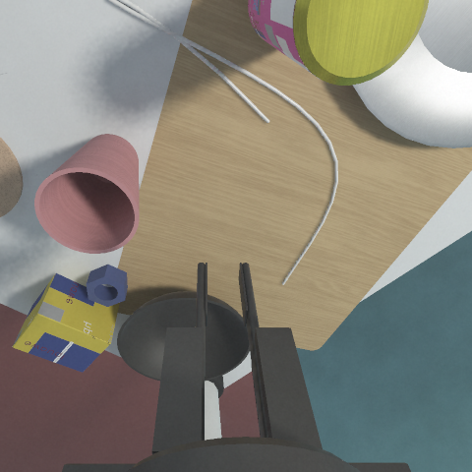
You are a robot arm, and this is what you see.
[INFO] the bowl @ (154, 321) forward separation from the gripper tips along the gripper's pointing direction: 0.149 meters
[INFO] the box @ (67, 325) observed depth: 0.338 meters
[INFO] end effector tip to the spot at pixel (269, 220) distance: 0.176 meters
